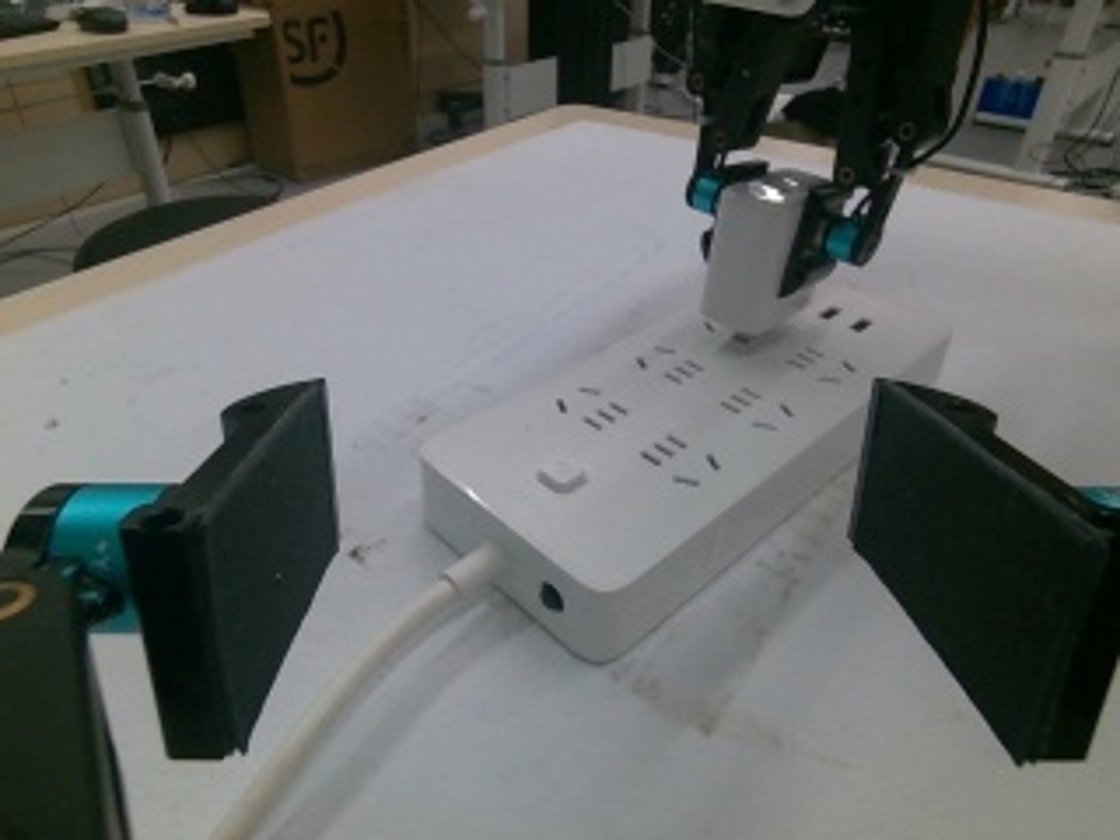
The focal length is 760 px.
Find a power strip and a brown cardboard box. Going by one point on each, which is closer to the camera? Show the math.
Power strip: at (628, 474), depth ≈ 23.4 cm
Brown cardboard box: at (323, 68), depth ≈ 246.9 cm
Compare the depths: 23.4 < 246.9
Closer to the camera: power strip
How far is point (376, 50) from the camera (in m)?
2.593
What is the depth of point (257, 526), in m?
0.081
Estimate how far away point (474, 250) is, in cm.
44.5
